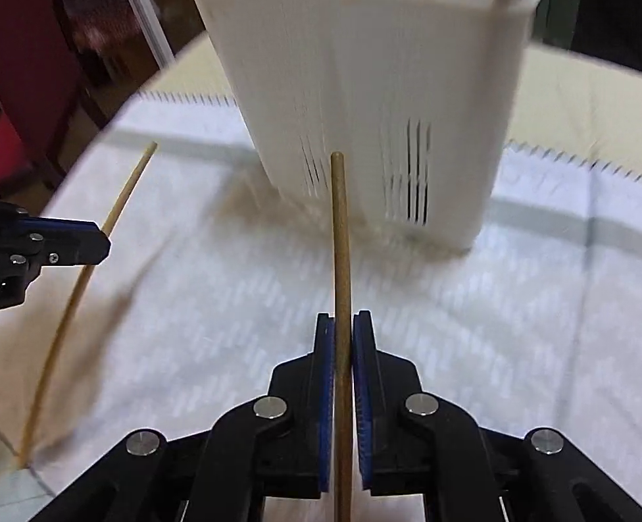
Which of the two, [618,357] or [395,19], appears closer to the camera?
[395,19]

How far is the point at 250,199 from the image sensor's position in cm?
27.9

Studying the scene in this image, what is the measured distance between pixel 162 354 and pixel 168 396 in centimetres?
2.7

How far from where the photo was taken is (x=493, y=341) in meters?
0.20

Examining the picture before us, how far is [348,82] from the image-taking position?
15.1 cm

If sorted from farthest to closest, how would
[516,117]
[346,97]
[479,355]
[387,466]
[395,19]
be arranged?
[516,117]
[479,355]
[346,97]
[395,19]
[387,466]

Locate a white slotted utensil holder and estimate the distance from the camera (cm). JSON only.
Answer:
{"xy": [373, 93], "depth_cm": 15.1}

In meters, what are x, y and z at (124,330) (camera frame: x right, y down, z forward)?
(-0.130, 0.047, 0.244)

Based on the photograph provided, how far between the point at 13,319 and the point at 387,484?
1.096 ft

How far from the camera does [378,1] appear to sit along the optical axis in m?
0.11

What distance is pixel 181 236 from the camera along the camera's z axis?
0.27 meters

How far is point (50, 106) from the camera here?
91.8cm

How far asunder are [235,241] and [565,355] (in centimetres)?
21.2

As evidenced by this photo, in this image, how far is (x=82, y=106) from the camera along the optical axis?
1148mm

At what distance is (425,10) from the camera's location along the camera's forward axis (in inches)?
4.21

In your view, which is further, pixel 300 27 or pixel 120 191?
pixel 120 191

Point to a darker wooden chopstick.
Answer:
(339, 244)

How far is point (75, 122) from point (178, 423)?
1256 millimetres

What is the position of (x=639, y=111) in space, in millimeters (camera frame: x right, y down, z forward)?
(284, -128, 261)
